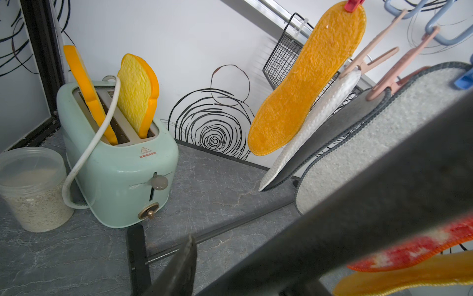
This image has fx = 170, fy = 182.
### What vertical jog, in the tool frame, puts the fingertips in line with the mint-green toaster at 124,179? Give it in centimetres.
The gripper should go 4.9 cm down.

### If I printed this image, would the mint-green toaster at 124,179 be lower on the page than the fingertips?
No.

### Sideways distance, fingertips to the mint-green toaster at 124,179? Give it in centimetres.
I'd say 15.3 cm to the left.

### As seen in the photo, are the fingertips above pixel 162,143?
No.

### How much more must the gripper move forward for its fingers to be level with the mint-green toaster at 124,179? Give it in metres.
Approximately 0.124 m.

